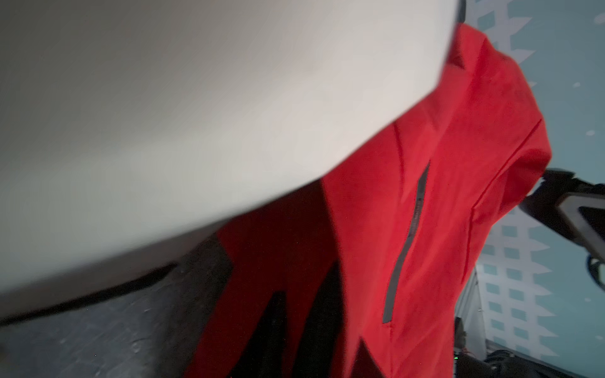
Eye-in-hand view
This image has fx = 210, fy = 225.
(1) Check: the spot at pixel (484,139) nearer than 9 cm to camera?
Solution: no
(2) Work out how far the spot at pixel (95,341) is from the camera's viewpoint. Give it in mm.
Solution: 106 mm
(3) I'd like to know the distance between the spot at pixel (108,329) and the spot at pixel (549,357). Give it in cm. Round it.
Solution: 97 cm
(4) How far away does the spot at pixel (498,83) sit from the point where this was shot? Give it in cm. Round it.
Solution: 18 cm
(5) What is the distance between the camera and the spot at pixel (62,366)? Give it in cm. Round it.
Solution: 10 cm
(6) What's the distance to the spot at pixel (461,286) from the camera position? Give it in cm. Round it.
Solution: 23 cm
